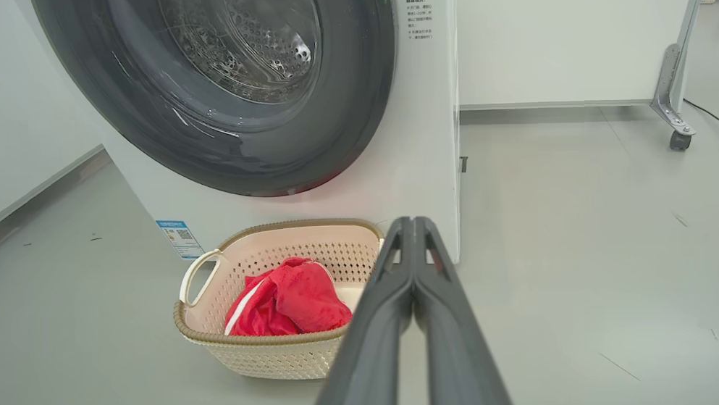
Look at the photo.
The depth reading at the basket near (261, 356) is 0.459 meters.
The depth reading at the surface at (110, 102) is 0.521 meters.
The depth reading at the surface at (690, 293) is 0.508 meters.
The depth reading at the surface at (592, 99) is 0.933 meters.
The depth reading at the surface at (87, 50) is 0.484 meters.
